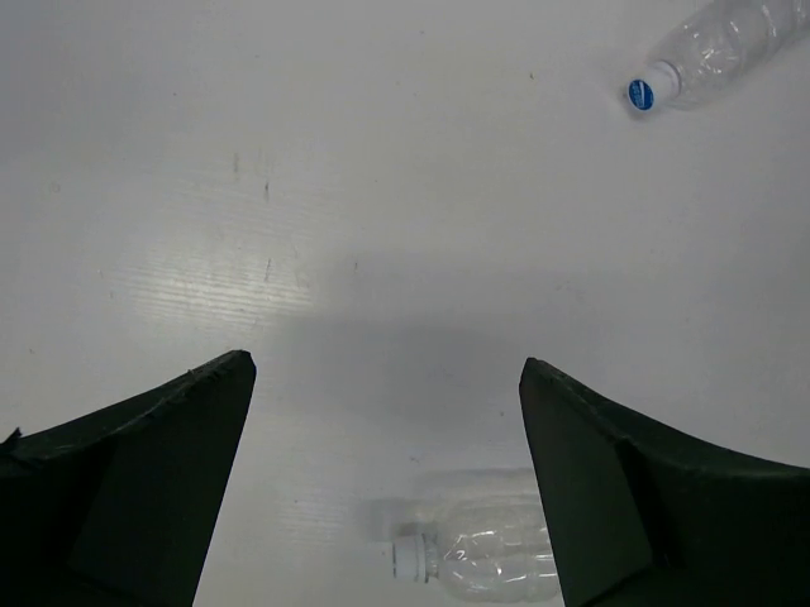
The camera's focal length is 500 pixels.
Operator: Are my fingertips within 57 centimetres of the bottle at (x=729, y=37)? Format: JSON
Robot: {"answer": true}
